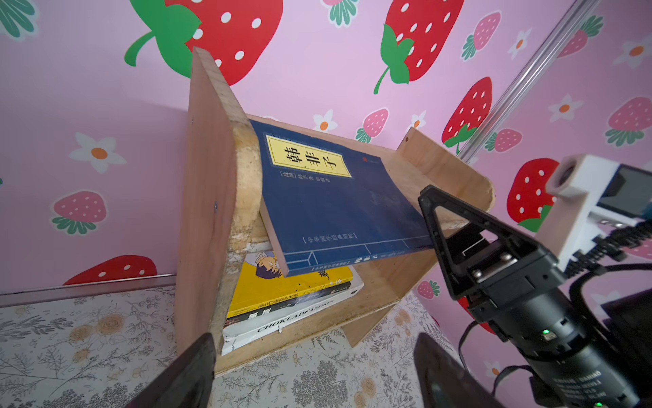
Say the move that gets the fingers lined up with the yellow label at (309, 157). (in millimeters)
left by 4; up by 36
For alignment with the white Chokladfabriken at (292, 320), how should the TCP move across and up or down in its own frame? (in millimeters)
left by 33; down by 202
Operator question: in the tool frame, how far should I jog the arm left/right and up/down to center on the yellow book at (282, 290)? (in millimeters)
left by 44; down by 136
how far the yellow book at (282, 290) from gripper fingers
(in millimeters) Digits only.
224
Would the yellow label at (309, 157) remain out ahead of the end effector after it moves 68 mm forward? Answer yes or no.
yes
